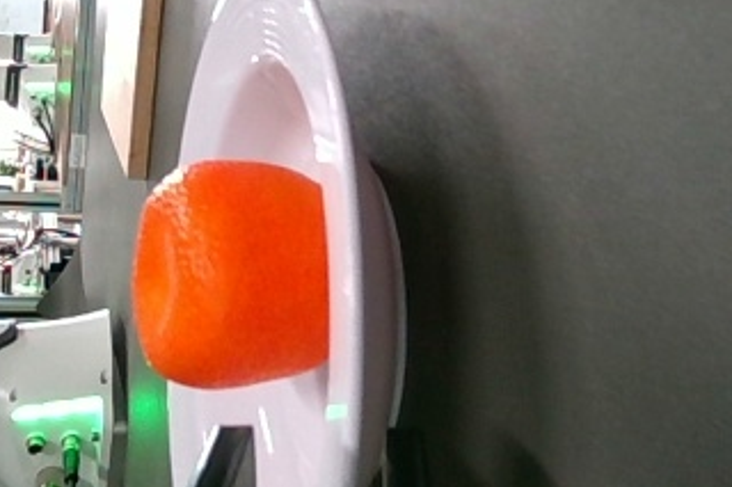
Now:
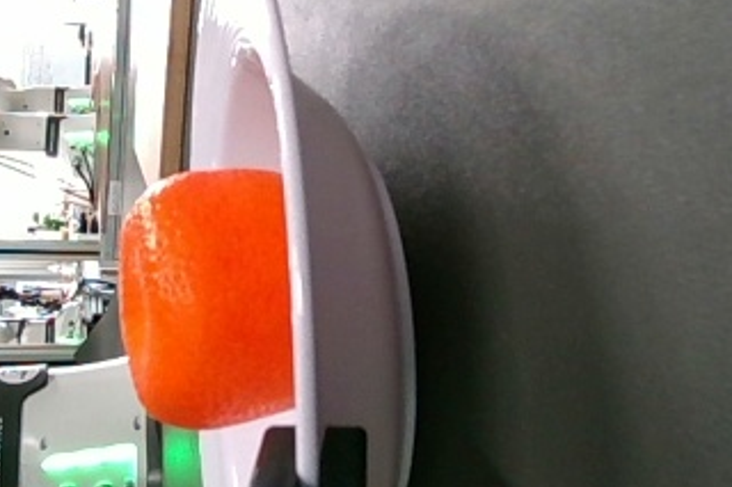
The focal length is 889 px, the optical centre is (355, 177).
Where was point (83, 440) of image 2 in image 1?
[51, 392]
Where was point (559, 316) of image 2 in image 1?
[491, 318]
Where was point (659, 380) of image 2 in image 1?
[563, 376]
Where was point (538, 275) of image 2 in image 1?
[476, 283]
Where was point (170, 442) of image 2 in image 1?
[135, 396]
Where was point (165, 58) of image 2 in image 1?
[138, 29]
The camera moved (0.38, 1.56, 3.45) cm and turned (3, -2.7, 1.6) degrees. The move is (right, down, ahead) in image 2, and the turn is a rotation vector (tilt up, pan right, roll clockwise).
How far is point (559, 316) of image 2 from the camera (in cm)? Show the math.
In image 1: (491, 318)
Lens distortion: small
With the camera's turn undone = (491, 318) rotated by (-3, 2.7, -1.6) degrees = (540, 363)
Shift in y = 363 − 316 = 47 px
Pixels from centre = 363 − 177 = 186 px
Depth = (focal length × move down − pixels from centre × move ahead) ÷ shift = (889 × 1.56 − 186 × 3.45) ÷ 47 = (1386.84 − 641.7) ÷ 47 = 745.14 ÷ 47 = 15.9 cm
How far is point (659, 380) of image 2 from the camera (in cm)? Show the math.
In image 1: (563, 376)
Lens distortion: small
With the camera's turn undone = (563, 376) rotated by (-3, 2.7, -1.6) degrees = (617, 422)
Shift in x = 617 − 659 = -42 px
Pixels from centre = 617 − 355 = 262 px
Depth = (focal length × move right − pixels from centre × move ahead) ÷ shift = (889 × 0.38 − 262 × 3.45) ÷ (-42) = (337.82 − 903.9) ÷ (-42) = -566.08 ÷ (-42) = 13.5 cm
